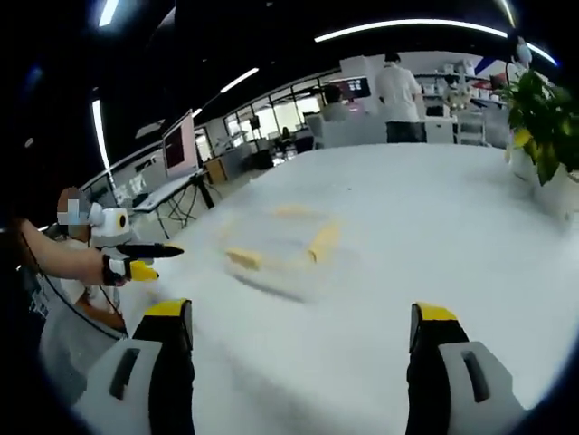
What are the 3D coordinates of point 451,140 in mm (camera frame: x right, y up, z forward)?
(2182, 1138, 1862)

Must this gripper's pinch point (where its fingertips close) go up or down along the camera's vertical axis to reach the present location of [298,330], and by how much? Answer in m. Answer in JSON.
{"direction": "down", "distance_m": 0.070}

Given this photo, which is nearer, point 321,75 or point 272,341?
point 272,341

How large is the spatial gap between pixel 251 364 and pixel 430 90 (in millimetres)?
5465

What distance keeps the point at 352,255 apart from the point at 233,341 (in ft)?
0.681

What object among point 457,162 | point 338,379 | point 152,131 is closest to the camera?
point 338,379

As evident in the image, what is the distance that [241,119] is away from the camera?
17.027 feet

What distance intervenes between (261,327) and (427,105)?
5.105 m

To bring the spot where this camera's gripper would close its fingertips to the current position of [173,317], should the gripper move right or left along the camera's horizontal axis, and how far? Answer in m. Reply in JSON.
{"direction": "left", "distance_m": 0.072}

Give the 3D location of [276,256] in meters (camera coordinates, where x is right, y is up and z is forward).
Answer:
(-0.035, -0.061, 0.331)

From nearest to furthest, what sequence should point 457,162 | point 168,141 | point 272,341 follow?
1. point 272,341
2. point 457,162
3. point 168,141

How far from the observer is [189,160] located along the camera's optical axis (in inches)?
25.62

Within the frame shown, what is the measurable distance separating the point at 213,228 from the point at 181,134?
0.468 m

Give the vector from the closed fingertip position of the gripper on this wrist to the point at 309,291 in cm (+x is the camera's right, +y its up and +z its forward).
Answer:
(0.6, -3.8, 11.6)

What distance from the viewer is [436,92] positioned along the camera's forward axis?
115.20 inches

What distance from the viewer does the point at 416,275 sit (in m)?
0.207

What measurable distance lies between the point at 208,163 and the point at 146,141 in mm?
2224

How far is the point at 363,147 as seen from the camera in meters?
0.939

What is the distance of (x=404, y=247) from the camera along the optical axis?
0.256 metres

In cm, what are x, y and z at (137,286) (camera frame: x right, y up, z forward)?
(-41.9, -17.3, 35.2)

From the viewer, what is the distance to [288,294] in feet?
0.812

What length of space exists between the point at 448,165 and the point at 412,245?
1.450ft

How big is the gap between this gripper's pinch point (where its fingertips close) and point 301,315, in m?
0.104

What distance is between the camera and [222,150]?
5202 mm

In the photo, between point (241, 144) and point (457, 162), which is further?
point (241, 144)

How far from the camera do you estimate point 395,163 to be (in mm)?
589

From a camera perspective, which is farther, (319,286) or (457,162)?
(457,162)
